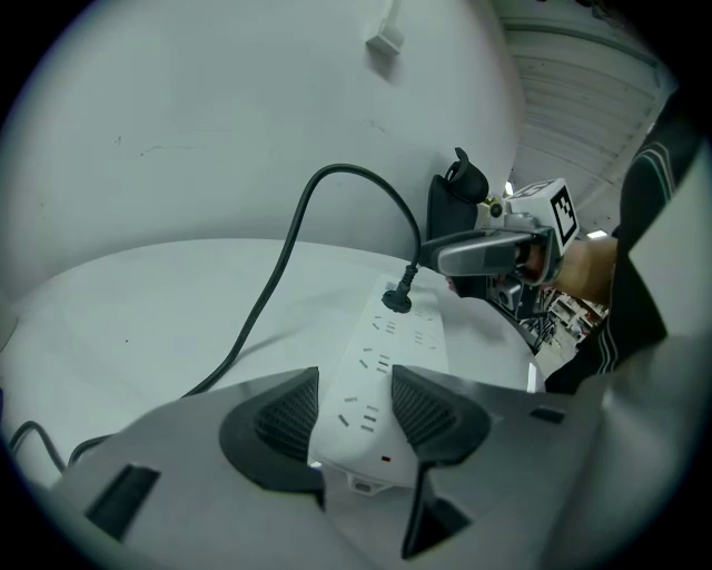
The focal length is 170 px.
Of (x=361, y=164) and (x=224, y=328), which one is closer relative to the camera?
(x=224, y=328)

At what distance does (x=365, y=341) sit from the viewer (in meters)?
0.17

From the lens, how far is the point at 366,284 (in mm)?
271

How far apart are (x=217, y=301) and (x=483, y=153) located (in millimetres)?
1405

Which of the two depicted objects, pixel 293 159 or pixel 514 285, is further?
pixel 293 159

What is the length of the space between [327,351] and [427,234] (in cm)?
53.8

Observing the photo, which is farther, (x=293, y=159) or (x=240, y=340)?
(x=293, y=159)

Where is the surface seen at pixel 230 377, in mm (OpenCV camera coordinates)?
(-106, 78, 110)

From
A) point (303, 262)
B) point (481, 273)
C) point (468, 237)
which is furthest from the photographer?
point (303, 262)

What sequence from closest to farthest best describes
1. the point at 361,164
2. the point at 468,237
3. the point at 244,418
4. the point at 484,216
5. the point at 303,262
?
the point at 244,418 → the point at 468,237 → the point at 303,262 → the point at 361,164 → the point at 484,216

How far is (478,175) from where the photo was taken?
0.58 m

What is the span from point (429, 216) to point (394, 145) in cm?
25.8

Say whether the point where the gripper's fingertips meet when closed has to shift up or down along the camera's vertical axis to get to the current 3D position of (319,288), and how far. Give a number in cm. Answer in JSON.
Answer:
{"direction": "up", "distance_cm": 4.8}

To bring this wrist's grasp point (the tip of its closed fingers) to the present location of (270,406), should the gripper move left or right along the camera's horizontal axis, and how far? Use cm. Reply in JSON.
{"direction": "left", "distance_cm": 4.1}

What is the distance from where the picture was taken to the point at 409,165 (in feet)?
1.66

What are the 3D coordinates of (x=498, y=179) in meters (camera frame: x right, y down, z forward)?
(1.246, -0.932, 1.078)

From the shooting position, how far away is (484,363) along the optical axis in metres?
0.18

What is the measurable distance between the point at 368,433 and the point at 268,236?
1.383ft

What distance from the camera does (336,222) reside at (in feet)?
1.54

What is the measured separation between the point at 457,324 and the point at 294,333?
0.23 metres

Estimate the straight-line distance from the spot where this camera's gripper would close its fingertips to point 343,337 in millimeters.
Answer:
67

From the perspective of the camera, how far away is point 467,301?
317 mm

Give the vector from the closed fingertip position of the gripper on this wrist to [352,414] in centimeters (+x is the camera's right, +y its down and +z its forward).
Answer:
(-1.3, 4.8, 0.1)

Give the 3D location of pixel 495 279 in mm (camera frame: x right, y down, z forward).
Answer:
(174, -6, 178)

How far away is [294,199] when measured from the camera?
0.36m

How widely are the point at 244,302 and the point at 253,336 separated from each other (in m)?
0.05

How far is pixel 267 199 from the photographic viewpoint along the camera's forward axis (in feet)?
1.08
